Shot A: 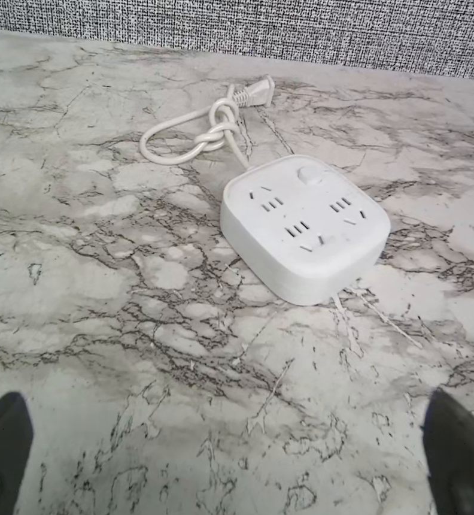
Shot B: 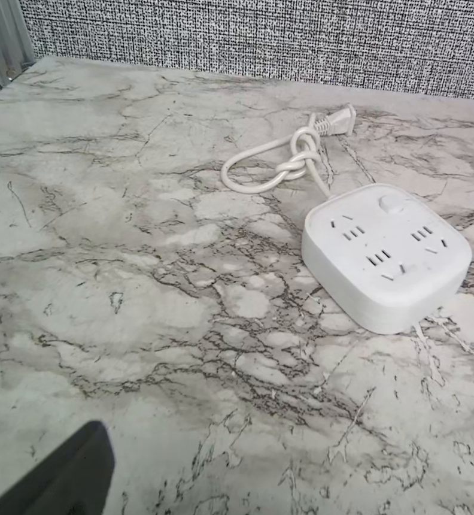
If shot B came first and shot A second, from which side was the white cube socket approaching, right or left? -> right
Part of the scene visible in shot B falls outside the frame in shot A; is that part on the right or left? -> left
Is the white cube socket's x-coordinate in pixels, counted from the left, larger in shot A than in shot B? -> no
